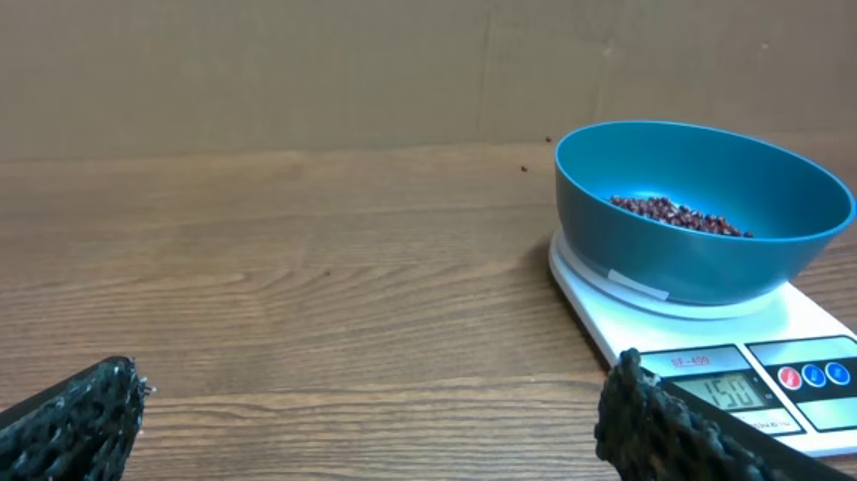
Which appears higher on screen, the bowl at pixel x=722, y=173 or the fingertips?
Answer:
the bowl at pixel x=722, y=173
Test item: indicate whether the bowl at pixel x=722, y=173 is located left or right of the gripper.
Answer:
right
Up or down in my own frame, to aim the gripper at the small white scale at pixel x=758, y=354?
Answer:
down
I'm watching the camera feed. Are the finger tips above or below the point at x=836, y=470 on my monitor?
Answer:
above
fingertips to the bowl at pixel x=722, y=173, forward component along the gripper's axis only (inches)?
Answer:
10.8
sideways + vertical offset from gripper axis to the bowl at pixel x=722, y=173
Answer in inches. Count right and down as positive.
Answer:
[10.3, 2.5]
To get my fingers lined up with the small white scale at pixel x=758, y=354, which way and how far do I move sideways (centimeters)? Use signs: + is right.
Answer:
22.4
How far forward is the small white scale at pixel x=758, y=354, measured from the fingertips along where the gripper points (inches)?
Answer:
5.8
